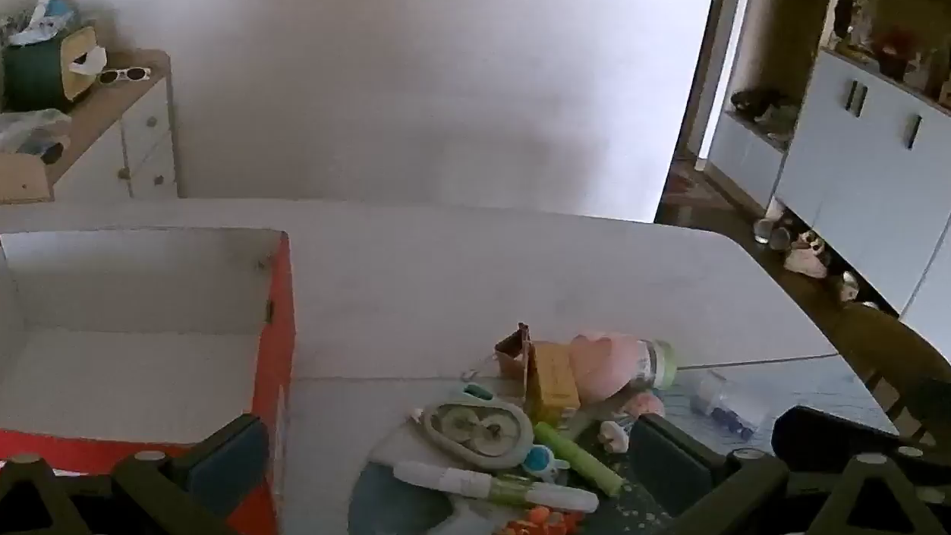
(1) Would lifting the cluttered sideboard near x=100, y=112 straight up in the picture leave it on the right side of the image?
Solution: no
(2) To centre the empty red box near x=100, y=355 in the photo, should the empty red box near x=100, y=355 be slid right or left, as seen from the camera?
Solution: right
